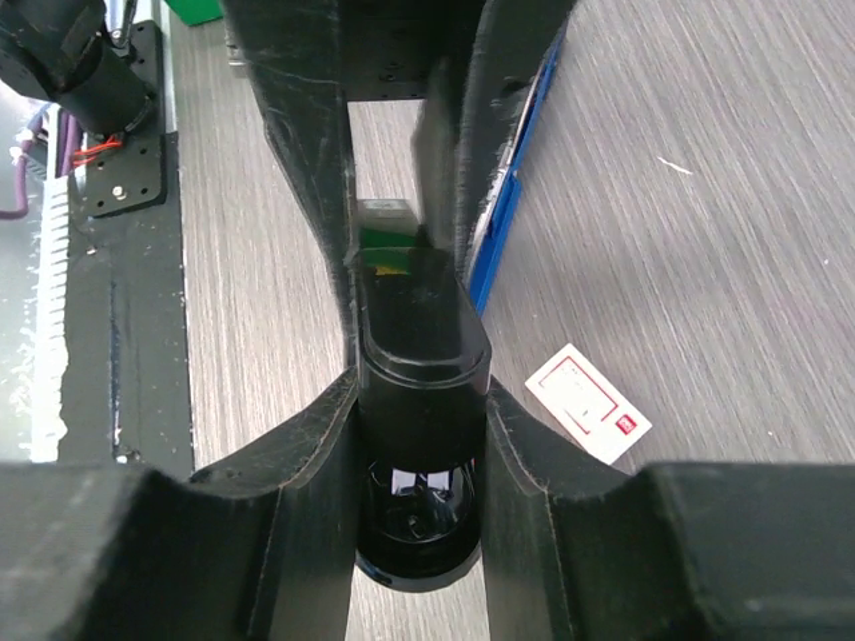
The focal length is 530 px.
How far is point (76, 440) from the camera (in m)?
0.376
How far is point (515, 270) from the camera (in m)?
0.361
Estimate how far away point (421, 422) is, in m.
0.103
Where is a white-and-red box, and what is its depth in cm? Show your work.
Position in the image: (585, 403)
Opposite edges: (545, 364), (628, 447)
Size in pixels = √((628 − 545)² + (447 − 364)²) = 117 px
Real size ≈ 6.8 cm
Depth = focal length × real size ÷ size in pixels = 530 × 6.8 ÷ 117 = 30.8 cm
